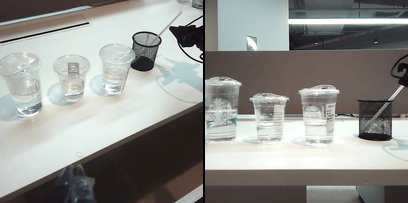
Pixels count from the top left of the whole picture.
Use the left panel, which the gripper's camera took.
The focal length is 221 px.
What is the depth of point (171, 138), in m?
1.337
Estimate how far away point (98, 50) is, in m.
0.825
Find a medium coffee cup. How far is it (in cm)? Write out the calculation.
Pixel: (115, 68)
Edges: (115, 43), (121, 91)
Size in pixels = √((121 - 115)² + (91 - 43)²) = 48 px
True size ≈ 14.0 cm
Distance from the camera = focal length × true size / size in pixels = 221 × 14.0 / 48 = 64.5 cm
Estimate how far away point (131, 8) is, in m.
1.104
